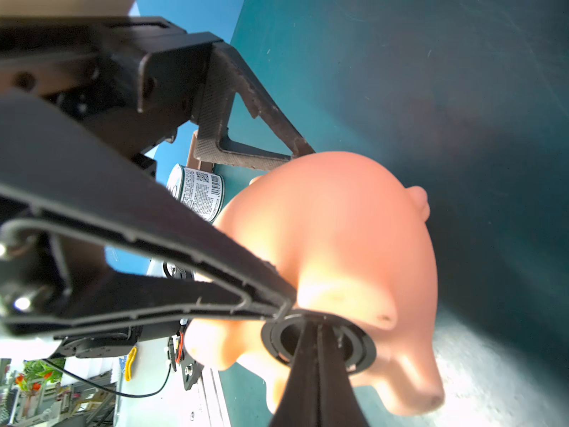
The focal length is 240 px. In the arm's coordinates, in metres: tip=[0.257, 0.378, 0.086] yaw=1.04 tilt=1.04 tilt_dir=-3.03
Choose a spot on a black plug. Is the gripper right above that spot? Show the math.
Black plug: at (357, 348)
Where the gripper would land: (311, 340)
Offset right in the image ≈ 0.016 m
Offset up in the image ≈ -0.001 m
Image right, in the arm's axes = (cos(yaw), sin(yaw)) = (cos(1.04), sin(1.04)) = (0.506, 0.862)
Image up, in the arm's axes = (-sin(yaw), cos(yaw)) = (-0.862, 0.506)
Move = offset right × image right + offset up × image up = 0.016 × (0.506, 0.862) + (-0.001) × (-0.862, 0.506) = (0.009, 0.013) m
Target = tip + move = (0.257, 0.378) + (0.009, 0.013) = (0.266, 0.391) m
Length of the move = √(0.009² + 0.013²) = 0.016 m
Lined up (within 0.02 m)? 0.016 < 0.02, so yes
